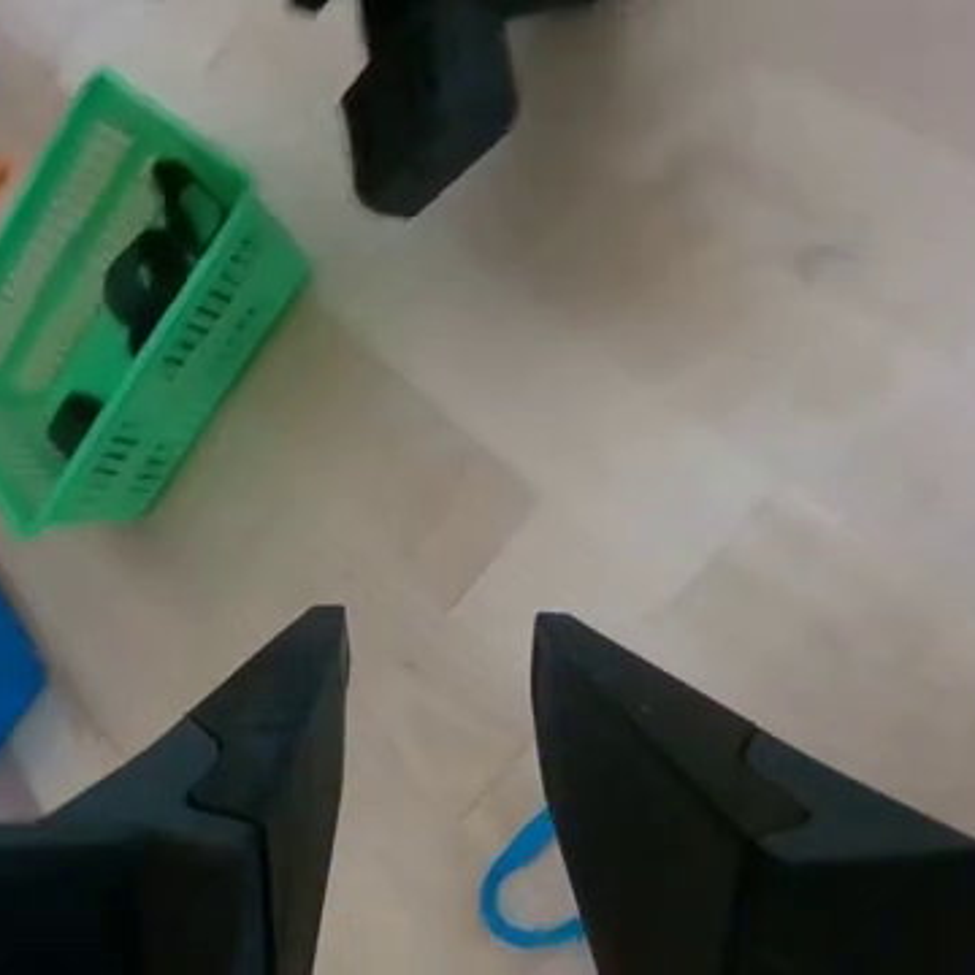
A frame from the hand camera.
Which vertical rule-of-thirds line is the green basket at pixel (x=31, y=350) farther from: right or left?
right

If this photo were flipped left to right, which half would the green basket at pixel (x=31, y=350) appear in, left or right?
right

